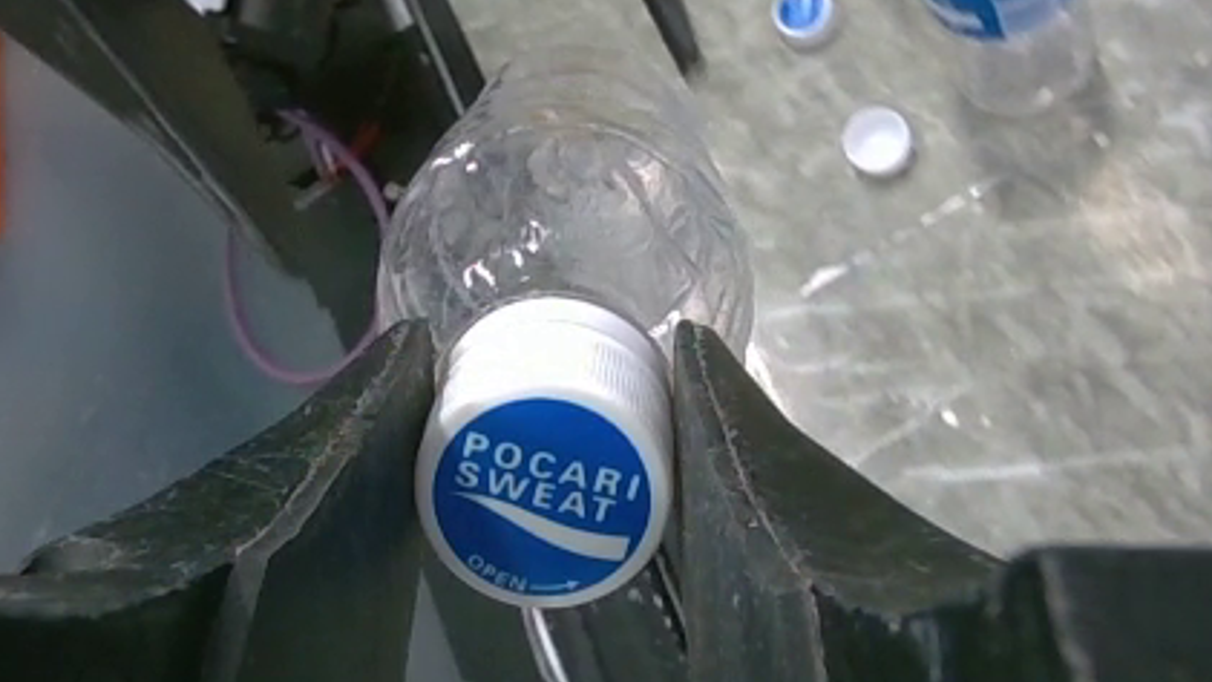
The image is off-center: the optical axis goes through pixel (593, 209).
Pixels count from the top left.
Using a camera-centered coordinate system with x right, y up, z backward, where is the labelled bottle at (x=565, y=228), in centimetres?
-0.4, -0.3, -16.3
